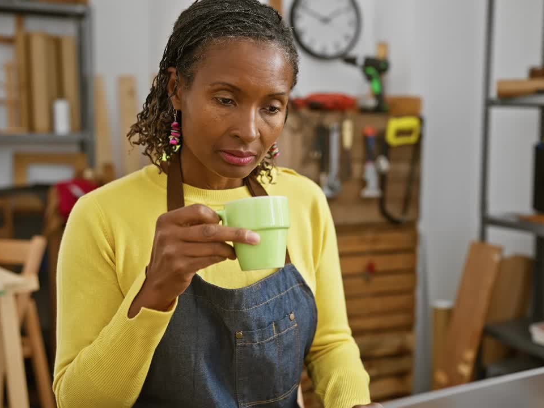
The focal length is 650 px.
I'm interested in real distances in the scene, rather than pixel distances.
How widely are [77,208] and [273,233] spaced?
0.43 m

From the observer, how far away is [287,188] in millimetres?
1247

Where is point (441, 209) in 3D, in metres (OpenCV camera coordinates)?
(0.89, 0.03, 3.38)

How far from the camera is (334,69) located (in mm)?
3351

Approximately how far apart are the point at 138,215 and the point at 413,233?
219cm

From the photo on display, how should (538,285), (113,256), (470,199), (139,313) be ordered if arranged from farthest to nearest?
1. (470,199)
2. (538,285)
3. (113,256)
4. (139,313)

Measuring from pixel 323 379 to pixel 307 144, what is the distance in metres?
1.81

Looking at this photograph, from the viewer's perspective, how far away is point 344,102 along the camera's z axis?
114 inches

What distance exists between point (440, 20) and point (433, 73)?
0.27 meters

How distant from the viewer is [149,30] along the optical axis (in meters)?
3.87

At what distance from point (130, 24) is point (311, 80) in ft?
4.04

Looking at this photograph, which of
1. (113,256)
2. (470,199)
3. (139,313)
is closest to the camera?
(139,313)

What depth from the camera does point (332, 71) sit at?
335 cm

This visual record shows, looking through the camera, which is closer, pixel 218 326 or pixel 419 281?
pixel 218 326

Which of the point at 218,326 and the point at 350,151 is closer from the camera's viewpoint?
the point at 218,326

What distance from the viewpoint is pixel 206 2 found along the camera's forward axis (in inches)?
40.5

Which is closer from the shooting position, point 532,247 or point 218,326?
point 218,326

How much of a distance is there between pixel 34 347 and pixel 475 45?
252cm

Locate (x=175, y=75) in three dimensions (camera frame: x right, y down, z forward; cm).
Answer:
(-15, -20, 103)

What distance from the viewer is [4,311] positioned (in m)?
2.04

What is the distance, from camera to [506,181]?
9.96 ft

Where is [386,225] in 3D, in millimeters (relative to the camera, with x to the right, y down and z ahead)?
(538, 100, 3043)

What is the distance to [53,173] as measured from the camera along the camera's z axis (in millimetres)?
3771
